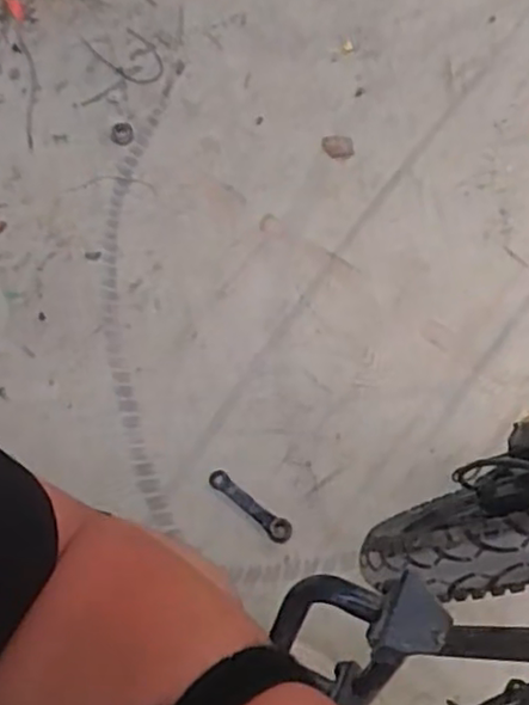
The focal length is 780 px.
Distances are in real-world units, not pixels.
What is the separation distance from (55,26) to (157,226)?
14.32 inches

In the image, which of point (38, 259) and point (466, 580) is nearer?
point (466, 580)

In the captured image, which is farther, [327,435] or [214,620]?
[327,435]

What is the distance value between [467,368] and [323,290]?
21.9 cm

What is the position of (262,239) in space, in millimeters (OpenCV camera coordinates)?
(-3, -154, 1088)

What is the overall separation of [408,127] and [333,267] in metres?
0.27

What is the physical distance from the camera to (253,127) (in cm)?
115.9

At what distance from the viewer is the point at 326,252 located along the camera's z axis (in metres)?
1.09

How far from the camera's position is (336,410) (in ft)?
3.32

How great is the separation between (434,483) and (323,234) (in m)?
0.37

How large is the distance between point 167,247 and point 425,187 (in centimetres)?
37.9

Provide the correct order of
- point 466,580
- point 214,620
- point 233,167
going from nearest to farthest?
point 214,620 → point 466,580 → point 233,167

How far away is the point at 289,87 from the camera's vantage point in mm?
1203

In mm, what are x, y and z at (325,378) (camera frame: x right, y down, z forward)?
(80, 34, 1026)

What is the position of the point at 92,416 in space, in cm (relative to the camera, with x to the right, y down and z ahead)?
(-22.0, 8.2, 100.3)

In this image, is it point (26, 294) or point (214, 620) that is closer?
point (214, 620)

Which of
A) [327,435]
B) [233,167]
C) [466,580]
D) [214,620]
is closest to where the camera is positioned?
[214,620]

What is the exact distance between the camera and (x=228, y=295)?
1056mm

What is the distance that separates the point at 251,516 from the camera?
0.94m

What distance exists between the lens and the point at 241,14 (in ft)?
4.05

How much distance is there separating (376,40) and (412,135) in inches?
6.66

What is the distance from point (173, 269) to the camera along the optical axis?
41.84 inches

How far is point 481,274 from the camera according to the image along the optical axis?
3.589 feet
